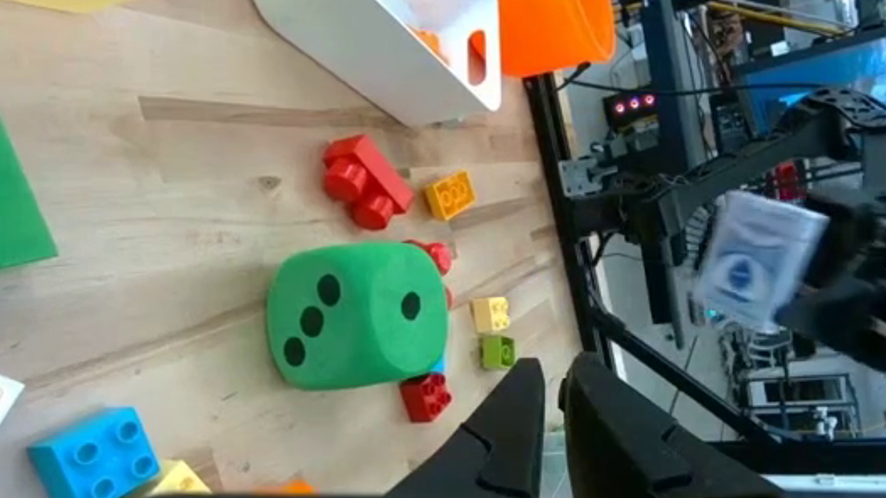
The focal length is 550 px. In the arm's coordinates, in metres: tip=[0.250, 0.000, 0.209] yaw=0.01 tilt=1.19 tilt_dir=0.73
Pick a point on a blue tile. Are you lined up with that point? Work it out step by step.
Blue tile: pixel (93, 461)
Going straight down, the gripper lands at: (20, 413)
Error right in the picture ≈ 0.020 m
Error up in the picture ≈ -0.018 m
Picture right, in the arm's axes = (cos(yaw), sin(yaw)) = (cos(0.01), sin(0.01)) = (1.000, 0.010)
Picture up, in the arm's axes = (-sin(yaw), cos(yaw)) = (-0.010, 1.000)
Move = error right × picture right + error up × picture up = 0.020 × (1.000, 0.010) + (-0.018) × (-0.010, 1.000) = (0.020, -0.018) m
Target = tip + move = (0.250, 0.000) + (0.020, -0.018) = (0.270, -0.018) m
Length of the move = √(0.020² + (-0.018)²) = 0.027 m
Lined up (within 0.02 m)? 0.027 ≥ 0.02, so no
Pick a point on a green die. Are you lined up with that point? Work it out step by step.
Green die: pixel (355, 299)
Going straight down, the gripper lands at: (20, 413)
Error right in the picture ≈ 0.104 m
Error up in the picture ≈ 0.063 m
Picture right, in the arm's axes = (cos(yaw), sin(yaw)) = (cos(0.01), sin(0.01)) = (1.000, 0.010)
Picture up, in the arm's axes = (-sin(yaw), cos(yaw)) = (-0.010, 1.000)
Move = error right × picture right + error up × picture up = 0.104 × (1.000, 0.010) + 0.063 × (-0.010, 1.000) = (0.103, 0.064) m
Target = tip + move = (0.250, 0.000) + (0.103, 0.064) = (0.353, 0.064) m
Length of the move = √(0.103² + 0.064²) = 0.121 m
Lined up (within 0.02 m)? 0.121 ≥ 0.02, so no
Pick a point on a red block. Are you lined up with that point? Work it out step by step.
Red block: pixel (363, 183)
Going straight down, the gripper lands at: (20, 413)
Error right in the picture ≈ 0.151 m
Error up in the picture ≈ 0.164 m
Picture right, in the arm's axes = (cos(yaw), sin(yaw)) = (cos(0.01), sin(0.01)) = (1.000, 0.010)
Picture up, in the arm's axes = (-sin(yaw), cos(yaw)) = (-0.010, 1.000)
Move = error right × picture right + error up × picture up = 0.151 × (1.000, 0.010) + 0.164 × (-0.010, 1.000) = (0.149, 0.166) m
Target = tip + move = (0.250, 0.000) + (0.149, 0.166) = (0.399, 0.166) m
Length of the move = √(0.149² + 0.166²) = 0.223 m
Lined up (within 0.02 m)? 0.223 ≥ 0.02, so no
